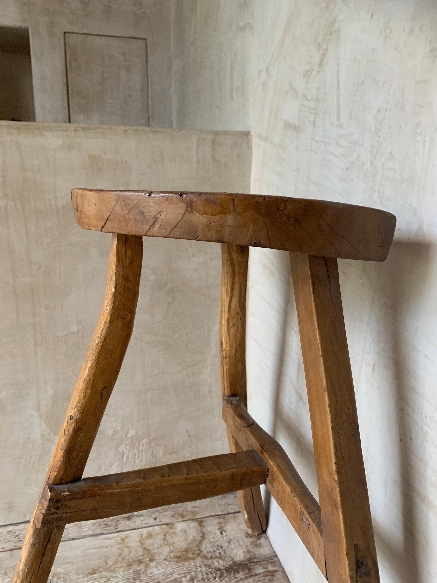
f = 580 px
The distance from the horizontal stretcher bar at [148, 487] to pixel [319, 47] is 57 centimetres.
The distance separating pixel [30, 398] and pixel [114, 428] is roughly 15 centimetres.
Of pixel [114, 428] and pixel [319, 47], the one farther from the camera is pixel [114, 428].
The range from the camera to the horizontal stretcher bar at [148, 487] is 70 centimetres.
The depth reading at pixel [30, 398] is 94 centimetres.
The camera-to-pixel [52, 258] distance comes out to 89 centimetres.
